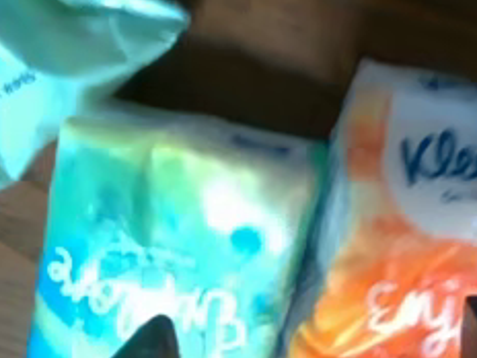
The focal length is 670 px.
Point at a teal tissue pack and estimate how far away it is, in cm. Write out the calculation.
Position in the image: (179, 188)
Endpoints: (39, 268), (282, 322)
Apparent span = √((282 − 39)² + (322 − 268)²) = 249 px
Actual span ≈ 5.0 cm
Depth = focal length × actual span / apparent span = 670 × 5.0 / 249 = 13.5 cm
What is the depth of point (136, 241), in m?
0.129
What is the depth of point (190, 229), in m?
0.127
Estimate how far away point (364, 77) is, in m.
0.127
